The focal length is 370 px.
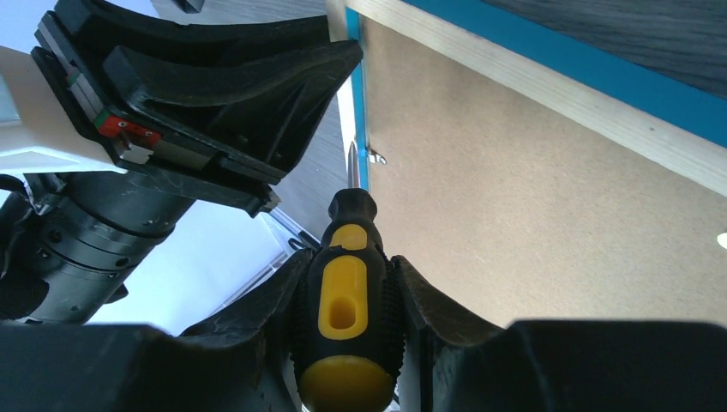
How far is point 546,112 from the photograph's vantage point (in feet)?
0.493

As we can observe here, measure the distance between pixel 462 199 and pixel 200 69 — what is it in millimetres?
161

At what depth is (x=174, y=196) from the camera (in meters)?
0.164

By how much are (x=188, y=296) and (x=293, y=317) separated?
837mm

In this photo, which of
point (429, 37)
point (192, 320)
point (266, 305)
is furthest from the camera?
point (192, 320)

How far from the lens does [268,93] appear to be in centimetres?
16.9

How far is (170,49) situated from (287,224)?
57.6 cm

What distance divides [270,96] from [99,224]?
92 millimetres

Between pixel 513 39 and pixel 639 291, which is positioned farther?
pixel 639 291

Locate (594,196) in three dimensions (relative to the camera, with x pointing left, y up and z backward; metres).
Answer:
(-0.102, 0.006, -0.160)

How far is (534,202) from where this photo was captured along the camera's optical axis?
0.618 ft

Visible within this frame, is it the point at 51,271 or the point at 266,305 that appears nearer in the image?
the point at 266,305

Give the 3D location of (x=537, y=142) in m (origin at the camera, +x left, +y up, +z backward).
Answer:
(-0.079, 0.030, -0.163)

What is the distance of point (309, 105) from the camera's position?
19.7 cm

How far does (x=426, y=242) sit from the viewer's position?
309 mm

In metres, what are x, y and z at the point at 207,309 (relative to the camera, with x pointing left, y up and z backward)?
(0.364, -0.237, -0.885)

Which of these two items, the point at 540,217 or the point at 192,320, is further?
the point at 192,320

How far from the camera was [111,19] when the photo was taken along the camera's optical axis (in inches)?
5.22

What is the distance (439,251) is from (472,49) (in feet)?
0.605

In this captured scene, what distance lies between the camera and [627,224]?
156 millimetres

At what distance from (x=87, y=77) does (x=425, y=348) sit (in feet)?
0.438

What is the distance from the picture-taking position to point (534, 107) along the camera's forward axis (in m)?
0.154

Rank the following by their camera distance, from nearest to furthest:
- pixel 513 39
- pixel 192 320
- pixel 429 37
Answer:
pixel 513 39 < pixel 429 37 < pixel 192 320
